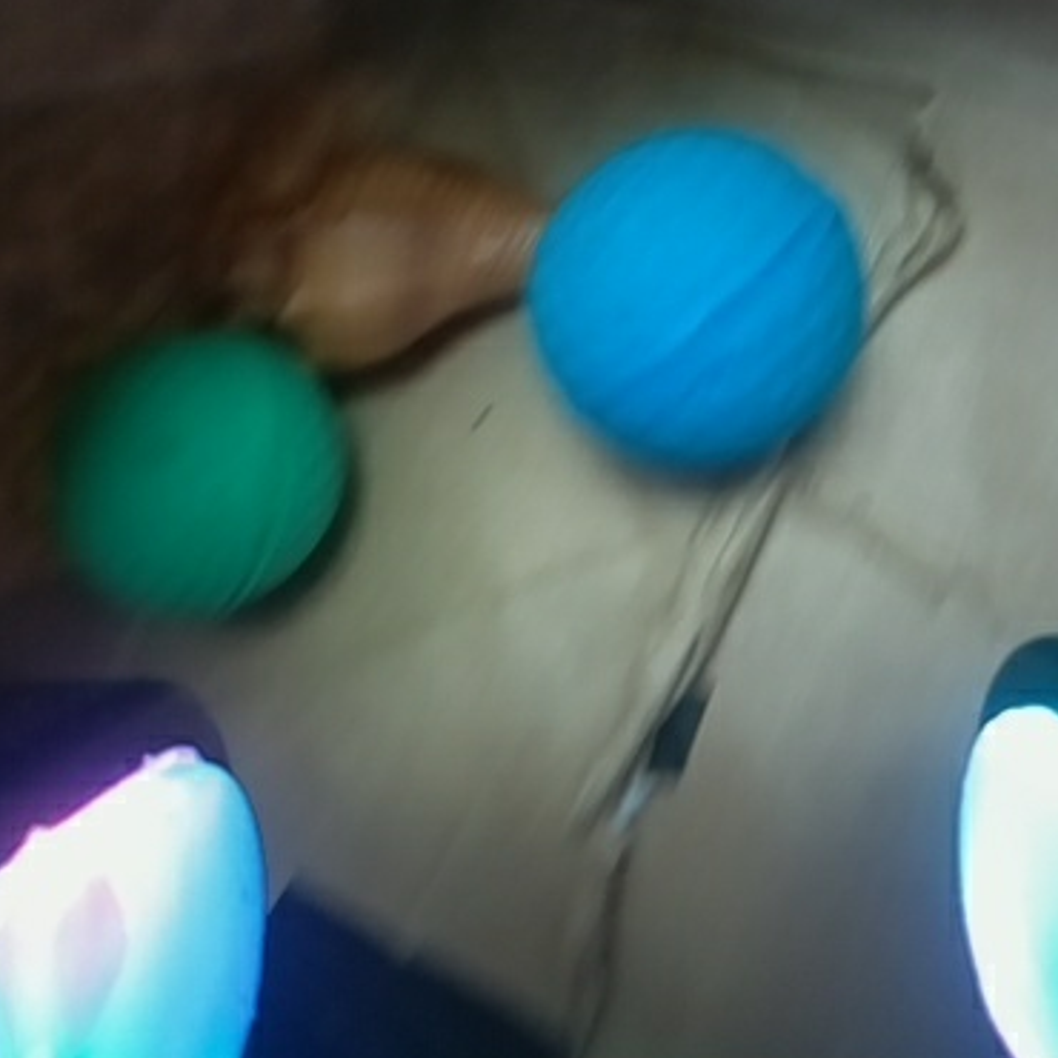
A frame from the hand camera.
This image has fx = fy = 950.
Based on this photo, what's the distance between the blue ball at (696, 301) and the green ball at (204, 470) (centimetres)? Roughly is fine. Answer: 7 centimetres
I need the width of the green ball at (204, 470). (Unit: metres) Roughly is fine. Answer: 0.04 metres
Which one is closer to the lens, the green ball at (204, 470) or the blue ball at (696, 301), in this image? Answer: the blue ball
